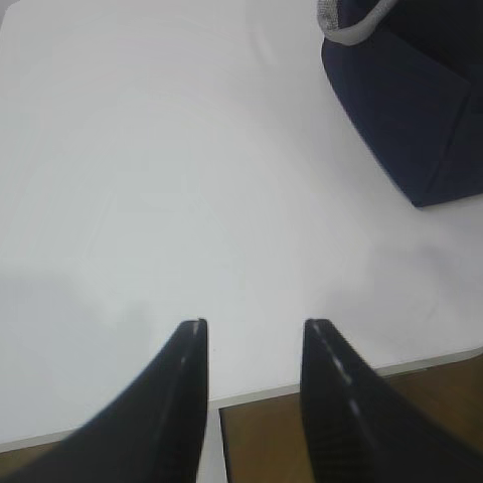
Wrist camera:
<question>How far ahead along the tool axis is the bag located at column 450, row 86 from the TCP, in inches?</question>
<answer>The bag located at column 450, row 86: 9.0 in.</answer>
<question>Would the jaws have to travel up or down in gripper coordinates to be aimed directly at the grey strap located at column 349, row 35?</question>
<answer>Go up.</answer>
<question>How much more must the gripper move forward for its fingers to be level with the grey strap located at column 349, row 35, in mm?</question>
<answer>323 mm along the approach axis.</answer>
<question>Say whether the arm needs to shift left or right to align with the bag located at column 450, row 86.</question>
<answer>From what I can see, right.</answer>
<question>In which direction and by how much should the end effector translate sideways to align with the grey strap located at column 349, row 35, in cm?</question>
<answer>Approximately 7.7 cm right.</answer>
